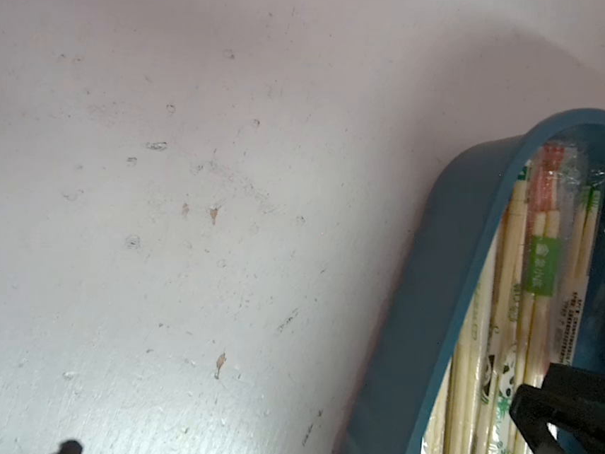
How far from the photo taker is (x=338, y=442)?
23.5 cm

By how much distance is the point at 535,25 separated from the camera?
248mm

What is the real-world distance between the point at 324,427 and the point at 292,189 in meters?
0.11

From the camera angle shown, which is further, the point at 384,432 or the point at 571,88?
the point at 571,88

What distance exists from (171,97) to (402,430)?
15.2 cm

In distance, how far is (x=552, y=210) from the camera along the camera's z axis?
23.2 centimetres

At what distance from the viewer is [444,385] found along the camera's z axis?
22.9 cm

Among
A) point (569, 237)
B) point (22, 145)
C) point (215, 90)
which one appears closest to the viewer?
point (22, 145)

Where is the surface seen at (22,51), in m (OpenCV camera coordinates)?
(-0.103, -0.061, 0.173)

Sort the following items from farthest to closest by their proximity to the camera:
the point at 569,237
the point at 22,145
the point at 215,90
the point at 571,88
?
the point at 571,88 > the point at 569,237 > the point at 215,90 > the point at 22,145

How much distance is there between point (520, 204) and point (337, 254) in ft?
0.29

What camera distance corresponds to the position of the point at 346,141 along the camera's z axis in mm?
219

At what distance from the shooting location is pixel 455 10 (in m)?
0.23

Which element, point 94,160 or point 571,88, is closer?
point 94,160

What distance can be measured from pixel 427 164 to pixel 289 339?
104mm

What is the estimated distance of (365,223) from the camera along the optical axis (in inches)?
8.93

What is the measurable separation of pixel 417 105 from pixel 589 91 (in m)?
0.11

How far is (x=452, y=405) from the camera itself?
0.23 m

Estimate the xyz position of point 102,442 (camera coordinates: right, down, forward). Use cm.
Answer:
(-8.3, 8.3, 19.7)

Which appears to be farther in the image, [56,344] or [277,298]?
[277,298]

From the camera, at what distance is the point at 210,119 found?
0.649 ft

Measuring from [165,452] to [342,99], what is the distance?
16.5 cm

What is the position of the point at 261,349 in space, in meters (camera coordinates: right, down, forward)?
(-0.019, 0.052, 0.216)
